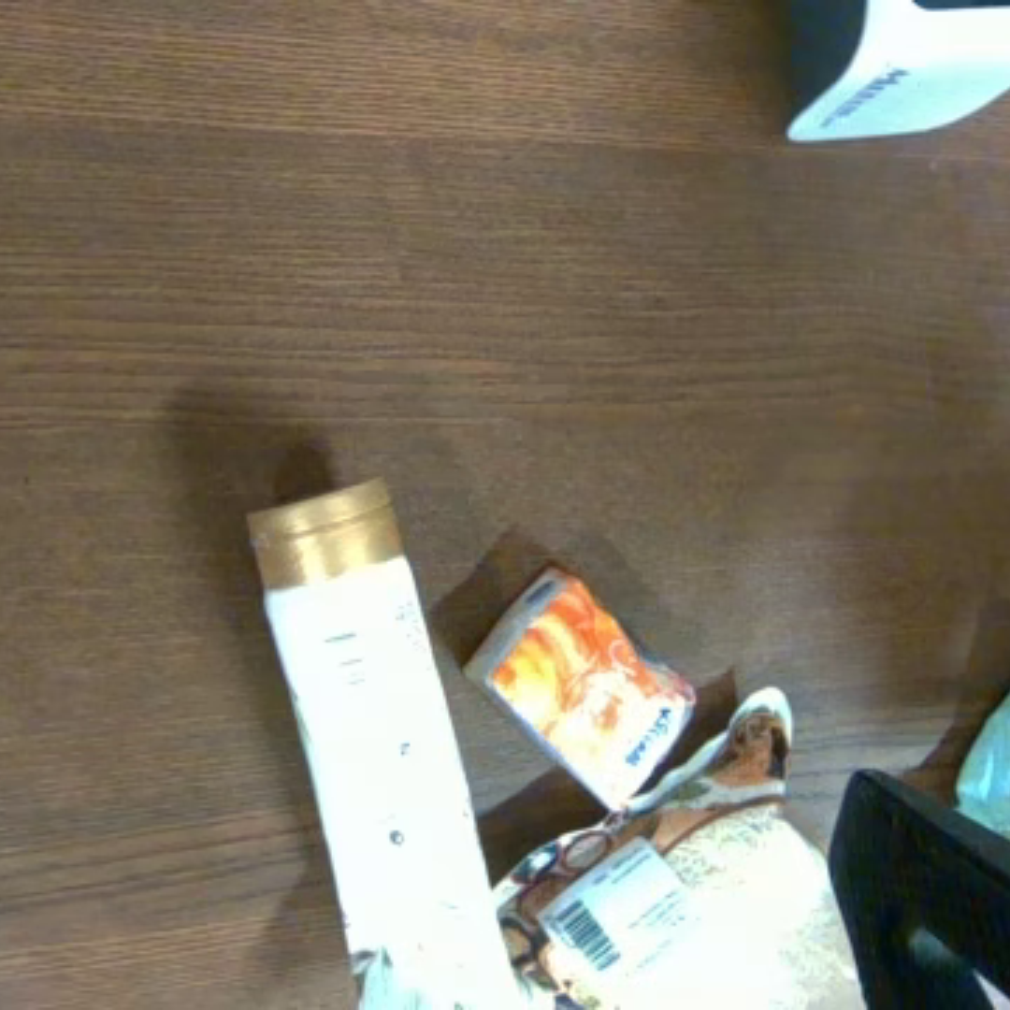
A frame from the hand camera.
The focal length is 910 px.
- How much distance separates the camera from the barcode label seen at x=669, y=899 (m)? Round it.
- Around 0.32 m.
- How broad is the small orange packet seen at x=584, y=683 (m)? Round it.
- About 0.05 m, judging by the image.
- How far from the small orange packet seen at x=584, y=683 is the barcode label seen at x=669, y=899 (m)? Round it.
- roughly 0.08 m
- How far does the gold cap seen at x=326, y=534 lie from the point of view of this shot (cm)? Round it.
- Looks like 28 cm.
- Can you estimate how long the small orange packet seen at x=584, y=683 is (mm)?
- around 80 mm
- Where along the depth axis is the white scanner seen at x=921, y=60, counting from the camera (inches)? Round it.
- The white scanner seen at x=921, y=60 sits about 12 in away.
